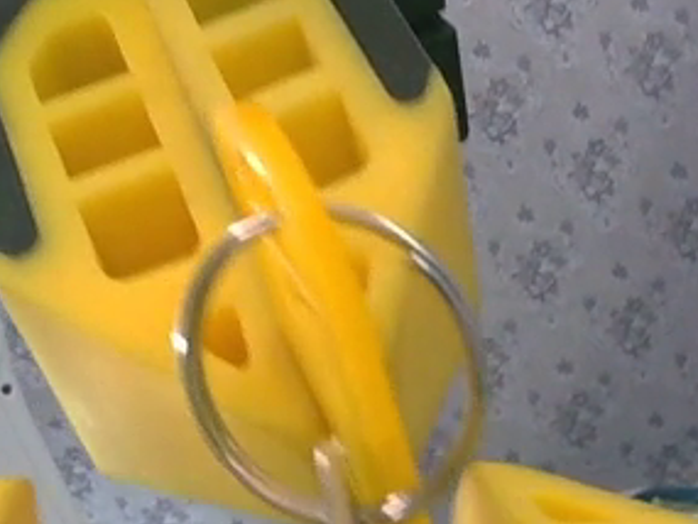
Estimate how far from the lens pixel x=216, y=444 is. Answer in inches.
3.4 in
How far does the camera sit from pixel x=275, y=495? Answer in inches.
3.5 in
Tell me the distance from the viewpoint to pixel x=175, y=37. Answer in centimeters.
10.3 cm
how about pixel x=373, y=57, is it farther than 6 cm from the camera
Yes
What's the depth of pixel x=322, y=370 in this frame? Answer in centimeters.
7.8 cm
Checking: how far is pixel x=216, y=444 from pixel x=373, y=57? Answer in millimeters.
43 mm
